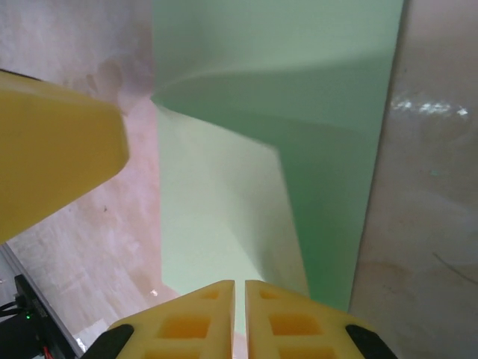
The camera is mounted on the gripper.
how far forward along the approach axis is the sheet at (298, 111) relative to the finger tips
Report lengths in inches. 0.7 in.
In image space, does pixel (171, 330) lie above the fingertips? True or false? False.
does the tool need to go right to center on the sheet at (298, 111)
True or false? True.
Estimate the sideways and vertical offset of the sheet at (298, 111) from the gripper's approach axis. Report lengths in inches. 0.7 in right and 2.1 in up.
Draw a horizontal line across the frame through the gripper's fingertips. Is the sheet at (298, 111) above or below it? Above.
